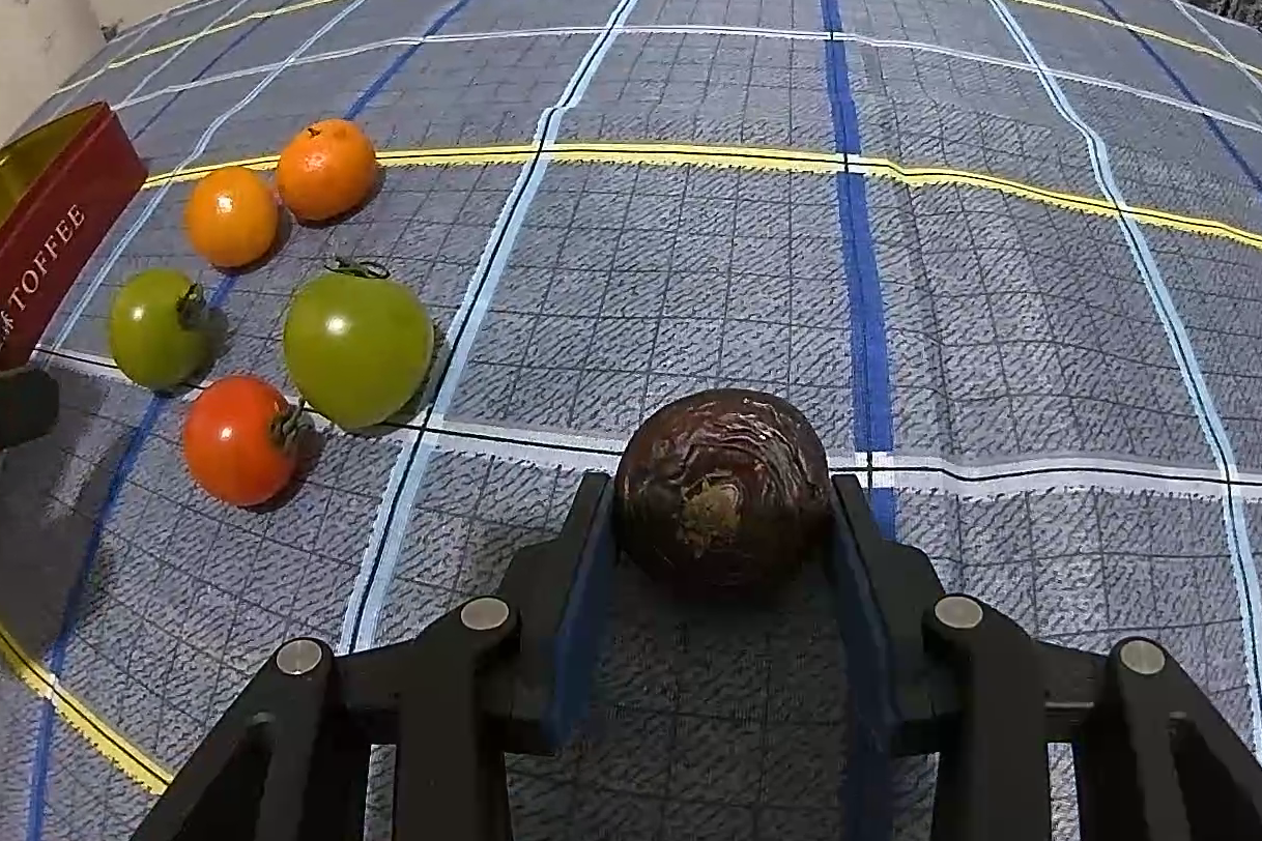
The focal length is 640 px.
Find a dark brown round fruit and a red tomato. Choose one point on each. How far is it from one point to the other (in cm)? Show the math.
Dark brown round fruit: pixel (719, 492), depth ≈ 10.0 cm
Red tomato: pixel (241, 427), depth ≈ 11.1 cm
Offset across the image ≈ 10.6 cm
Depth offset = 11.1 − 10.0 = 1.1 cm
Straight-line distance = √(offset across the image² + depth offset²) = √(10.6² + 1.1²) = 10.7 cm
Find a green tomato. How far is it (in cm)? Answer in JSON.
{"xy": [356, 332], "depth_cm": 12.0}
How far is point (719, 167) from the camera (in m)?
0.201
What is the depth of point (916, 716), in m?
0.062
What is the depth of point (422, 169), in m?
0.207
